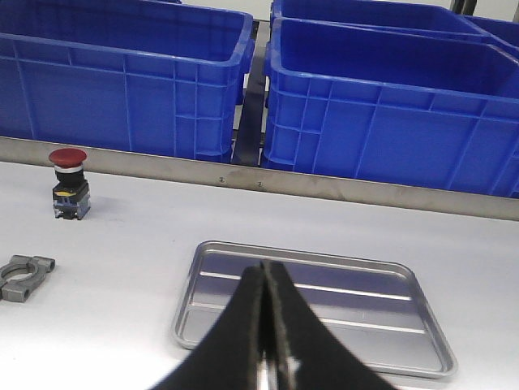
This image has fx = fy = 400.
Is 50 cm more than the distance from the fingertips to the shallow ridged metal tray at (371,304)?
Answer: Yes.
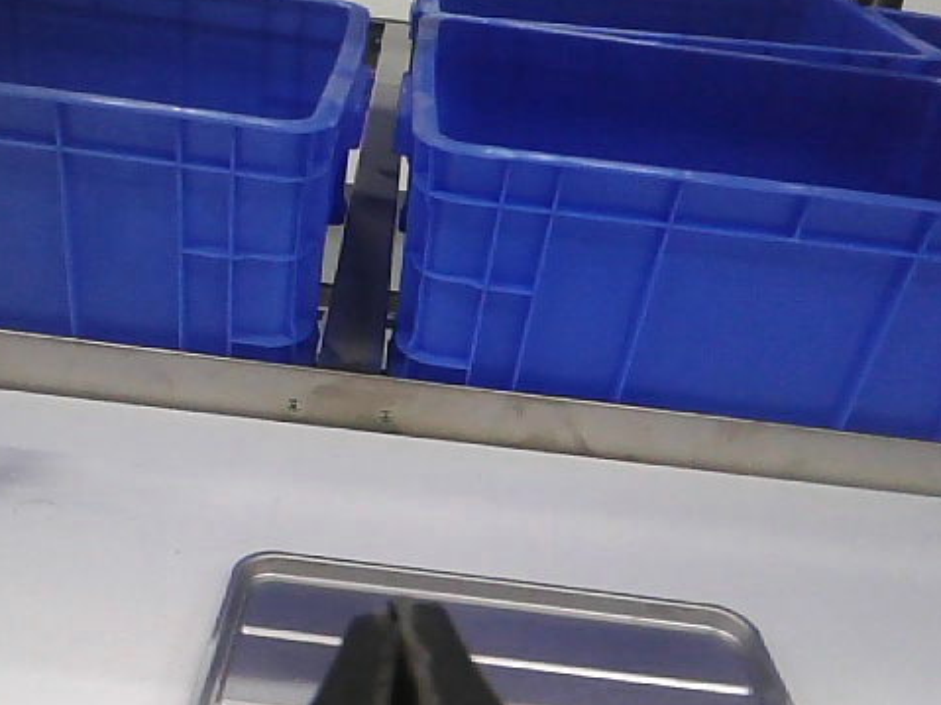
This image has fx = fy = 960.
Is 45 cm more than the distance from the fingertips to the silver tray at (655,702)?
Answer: Yes.
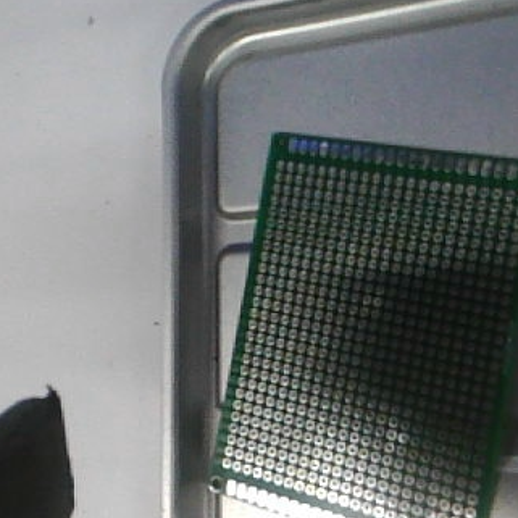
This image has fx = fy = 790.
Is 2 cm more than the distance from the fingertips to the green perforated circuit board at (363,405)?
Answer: No.
